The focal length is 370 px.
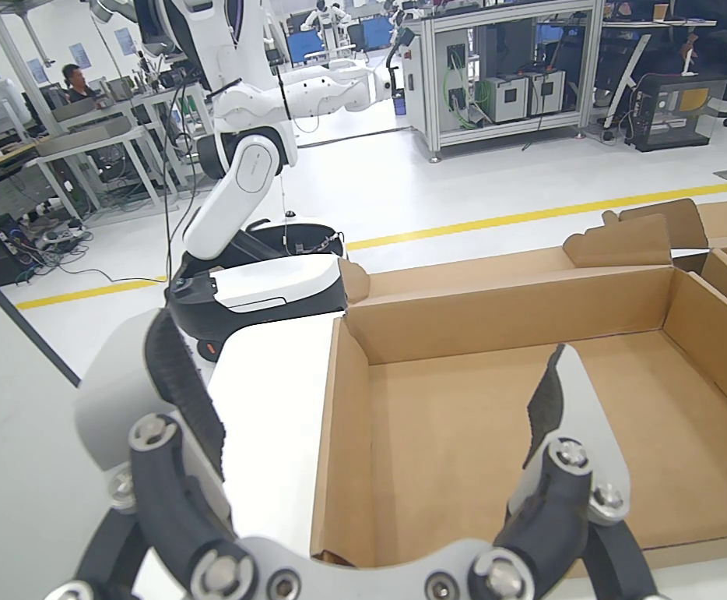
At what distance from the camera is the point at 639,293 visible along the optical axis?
341 millimetres

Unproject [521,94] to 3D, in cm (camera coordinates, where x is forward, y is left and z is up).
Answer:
(279.0, -116.5, 151.1)

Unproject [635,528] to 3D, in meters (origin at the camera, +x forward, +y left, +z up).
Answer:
(0.217, -0.174, -0.145)

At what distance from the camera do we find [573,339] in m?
0.36

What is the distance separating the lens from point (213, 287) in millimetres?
1346

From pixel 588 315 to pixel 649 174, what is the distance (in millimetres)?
2597

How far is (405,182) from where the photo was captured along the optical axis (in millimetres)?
2770

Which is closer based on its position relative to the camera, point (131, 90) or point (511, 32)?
point (511, 32)

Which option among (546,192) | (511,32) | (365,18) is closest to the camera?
(546,192)

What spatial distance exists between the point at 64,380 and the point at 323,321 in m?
0.37

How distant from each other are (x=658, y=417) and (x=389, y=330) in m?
0.23

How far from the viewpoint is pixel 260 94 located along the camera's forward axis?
100.2cm

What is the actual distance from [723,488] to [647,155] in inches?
119.79

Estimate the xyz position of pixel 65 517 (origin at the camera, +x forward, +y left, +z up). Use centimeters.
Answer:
(42.5, 37.7, -27.2)

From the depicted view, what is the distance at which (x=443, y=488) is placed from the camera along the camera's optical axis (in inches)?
10.27

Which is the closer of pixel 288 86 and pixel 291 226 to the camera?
pixel 288 86

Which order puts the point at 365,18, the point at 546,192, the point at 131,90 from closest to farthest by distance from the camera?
the point at 546,192 < the point at 131,90 < the point at 365,18

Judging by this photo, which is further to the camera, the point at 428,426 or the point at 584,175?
the point at 584,175

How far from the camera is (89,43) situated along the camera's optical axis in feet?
14.66

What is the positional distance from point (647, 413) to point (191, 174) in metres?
4.18

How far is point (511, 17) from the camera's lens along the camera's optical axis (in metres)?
2.57

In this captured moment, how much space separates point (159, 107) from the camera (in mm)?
3386

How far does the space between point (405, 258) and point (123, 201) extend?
318.4 cm
